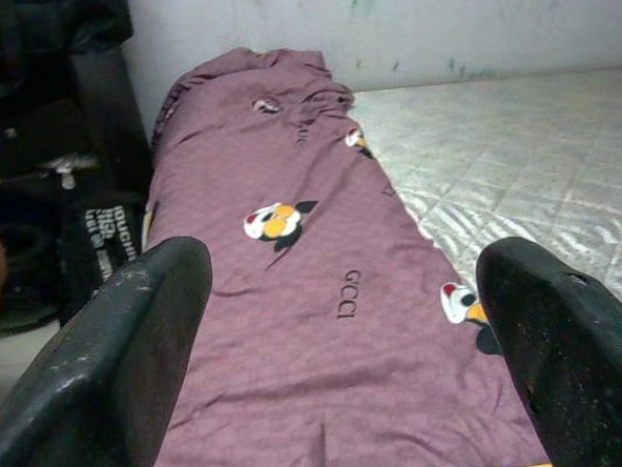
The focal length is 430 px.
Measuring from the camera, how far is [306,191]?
2.493 ft

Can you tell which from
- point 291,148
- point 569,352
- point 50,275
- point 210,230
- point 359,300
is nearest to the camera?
point 569,352

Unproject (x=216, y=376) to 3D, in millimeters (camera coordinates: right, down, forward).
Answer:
(-100, 151, 455)

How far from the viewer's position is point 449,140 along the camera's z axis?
3.196ft

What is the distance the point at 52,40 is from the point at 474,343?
0.849 m

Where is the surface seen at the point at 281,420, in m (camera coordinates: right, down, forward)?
(-0.029, 0.177, 0.405)

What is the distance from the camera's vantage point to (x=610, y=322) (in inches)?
2.41

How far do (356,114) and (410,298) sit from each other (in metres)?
0.722

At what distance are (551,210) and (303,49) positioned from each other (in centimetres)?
82.5

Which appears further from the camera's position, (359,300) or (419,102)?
(419,102)

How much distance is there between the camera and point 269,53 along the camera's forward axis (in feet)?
3.907

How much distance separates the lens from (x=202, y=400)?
432mm

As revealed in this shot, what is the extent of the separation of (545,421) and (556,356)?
1.4 cm

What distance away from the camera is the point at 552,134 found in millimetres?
973

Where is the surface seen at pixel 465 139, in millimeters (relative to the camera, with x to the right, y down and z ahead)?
(356, -217, 975)

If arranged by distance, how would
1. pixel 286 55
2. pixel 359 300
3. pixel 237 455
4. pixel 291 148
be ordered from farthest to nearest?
pixel 286 55 > pixel 291 148 > pixel 359 300 > pixel 237 455

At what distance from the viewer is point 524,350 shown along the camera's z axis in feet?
0.264

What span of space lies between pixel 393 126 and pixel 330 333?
0.702 metres

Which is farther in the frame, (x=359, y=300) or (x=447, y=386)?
(x=359, y=300)

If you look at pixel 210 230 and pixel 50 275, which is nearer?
pixel 210 230

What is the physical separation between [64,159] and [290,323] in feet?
2.334

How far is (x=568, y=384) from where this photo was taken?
0.067 metres

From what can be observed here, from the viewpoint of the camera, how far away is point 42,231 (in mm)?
1018
